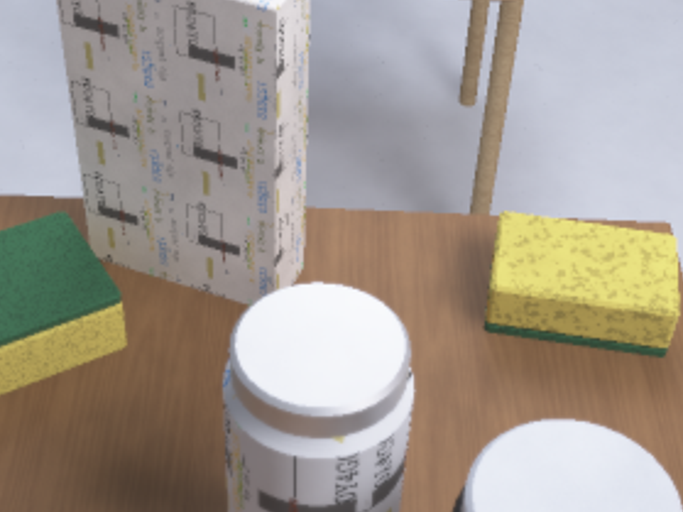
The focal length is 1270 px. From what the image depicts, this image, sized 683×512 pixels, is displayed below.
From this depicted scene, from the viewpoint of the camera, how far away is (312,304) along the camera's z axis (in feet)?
1.405

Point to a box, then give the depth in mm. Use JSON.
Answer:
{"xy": [187, 104], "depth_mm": 561}

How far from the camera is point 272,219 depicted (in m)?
0.587

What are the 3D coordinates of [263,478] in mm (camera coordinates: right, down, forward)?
(-26, 74, 422)

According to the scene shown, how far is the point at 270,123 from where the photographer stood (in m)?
0.550

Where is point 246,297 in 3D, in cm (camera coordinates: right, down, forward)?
(-4.7, 2.1, 62.9)

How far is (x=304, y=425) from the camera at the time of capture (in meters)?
0.399

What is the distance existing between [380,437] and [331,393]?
25 mm

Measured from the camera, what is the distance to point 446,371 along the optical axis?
1.985ft

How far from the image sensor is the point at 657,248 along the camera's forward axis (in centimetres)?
62.8

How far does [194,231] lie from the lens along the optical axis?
611 millimetres

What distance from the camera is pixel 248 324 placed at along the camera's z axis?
420 millimetres
